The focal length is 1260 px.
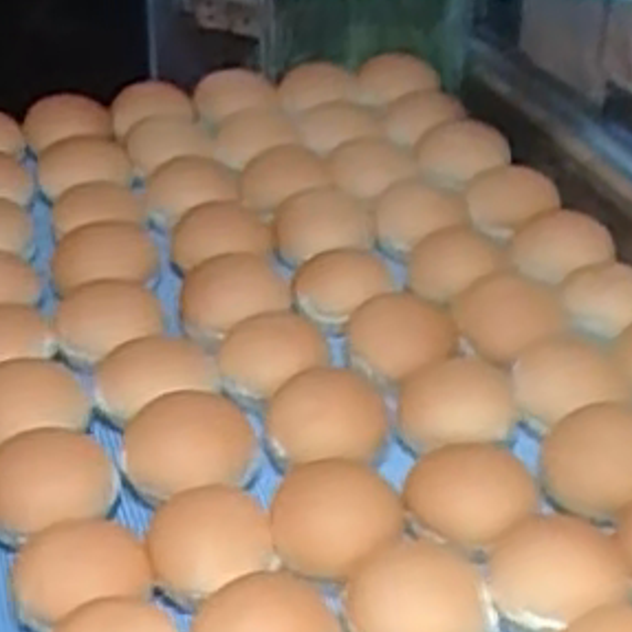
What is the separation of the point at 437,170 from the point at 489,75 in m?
0.158

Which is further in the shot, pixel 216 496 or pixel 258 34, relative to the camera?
pixel 258 34

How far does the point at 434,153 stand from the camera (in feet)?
4.102

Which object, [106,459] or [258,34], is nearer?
[106,459]

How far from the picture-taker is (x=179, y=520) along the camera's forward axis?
82.4 centimetres

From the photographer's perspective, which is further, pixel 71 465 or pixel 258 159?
pixel 258 159

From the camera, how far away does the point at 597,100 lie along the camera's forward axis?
3.822 feet

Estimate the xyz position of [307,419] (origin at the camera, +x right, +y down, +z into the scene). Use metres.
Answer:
(-0.006, 0.075, 0.912)

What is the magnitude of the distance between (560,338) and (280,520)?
0.296 m

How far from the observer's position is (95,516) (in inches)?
33.05

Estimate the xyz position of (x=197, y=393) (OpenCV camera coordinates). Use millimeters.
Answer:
(-86, 56, 911)

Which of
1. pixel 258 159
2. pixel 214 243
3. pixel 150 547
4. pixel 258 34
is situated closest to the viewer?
pixel 150 547

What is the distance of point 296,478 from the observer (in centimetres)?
86.7

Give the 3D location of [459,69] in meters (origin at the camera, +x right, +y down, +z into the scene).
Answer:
(0.154, -0.266, 1.351)

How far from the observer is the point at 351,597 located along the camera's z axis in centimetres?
78.0

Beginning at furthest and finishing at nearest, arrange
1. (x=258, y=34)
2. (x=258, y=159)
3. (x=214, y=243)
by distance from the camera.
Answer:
(x=258, y=34), (x=258, y=159), (x=214, y=243)

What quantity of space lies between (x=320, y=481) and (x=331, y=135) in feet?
1.648

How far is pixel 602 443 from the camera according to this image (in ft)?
2.905

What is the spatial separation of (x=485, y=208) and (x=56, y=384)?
1.457 ft

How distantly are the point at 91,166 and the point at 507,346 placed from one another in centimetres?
45.7

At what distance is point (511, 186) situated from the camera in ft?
3.905

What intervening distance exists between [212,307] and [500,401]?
0.250m

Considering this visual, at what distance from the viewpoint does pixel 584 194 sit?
1.177 metres
